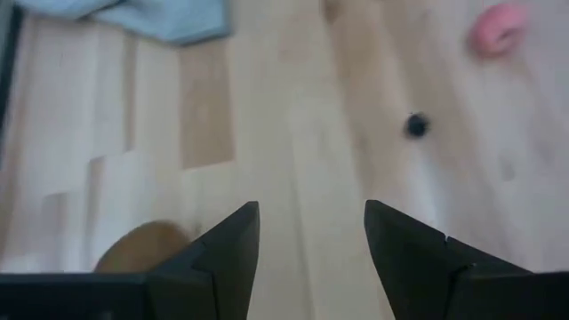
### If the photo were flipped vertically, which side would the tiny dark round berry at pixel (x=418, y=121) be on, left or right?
Right.

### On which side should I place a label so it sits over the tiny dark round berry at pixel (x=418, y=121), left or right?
Right.

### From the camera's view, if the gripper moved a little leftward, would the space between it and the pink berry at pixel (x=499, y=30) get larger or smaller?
Larger.

